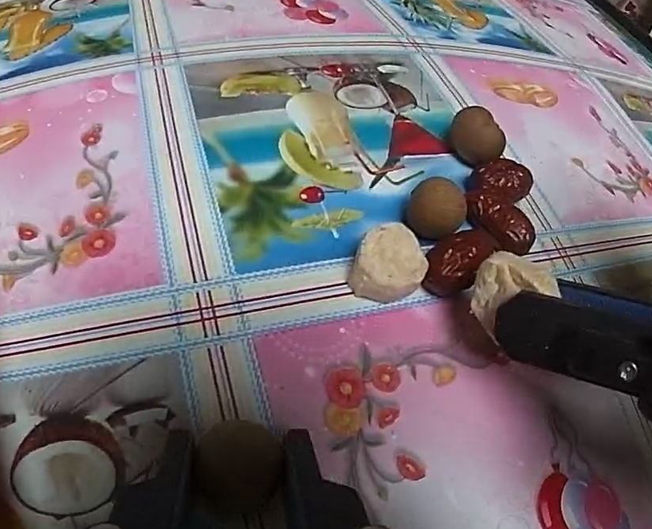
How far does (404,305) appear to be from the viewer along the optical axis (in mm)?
158

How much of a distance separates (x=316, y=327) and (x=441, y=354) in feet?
0.13

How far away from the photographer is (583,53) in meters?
0.34

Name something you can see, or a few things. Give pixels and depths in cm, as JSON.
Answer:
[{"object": "tabletop", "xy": [97, 245], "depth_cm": 15.2}, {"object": "brown fruit", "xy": [238, 472], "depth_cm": 10.4}]

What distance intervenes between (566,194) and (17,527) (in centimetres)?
25.0

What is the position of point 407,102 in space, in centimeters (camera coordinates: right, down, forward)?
(4.2, -7.9, 22.9)

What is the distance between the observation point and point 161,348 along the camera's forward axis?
0.443ft

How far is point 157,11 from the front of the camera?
256 millimetres

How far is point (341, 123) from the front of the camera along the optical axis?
210mm

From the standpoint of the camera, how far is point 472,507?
0.403ft

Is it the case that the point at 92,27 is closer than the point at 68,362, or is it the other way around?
the point at 68,362

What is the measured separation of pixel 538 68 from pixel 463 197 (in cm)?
19.0

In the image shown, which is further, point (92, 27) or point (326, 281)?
point (92, 27)

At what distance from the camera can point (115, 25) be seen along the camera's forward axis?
243mm

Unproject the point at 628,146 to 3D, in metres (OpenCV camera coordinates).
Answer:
(0.194, -0.078, 0.263)

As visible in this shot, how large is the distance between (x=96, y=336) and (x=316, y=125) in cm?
12.7

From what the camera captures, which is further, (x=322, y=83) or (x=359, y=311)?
(x=322, y=83)

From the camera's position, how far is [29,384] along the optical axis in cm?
12.0
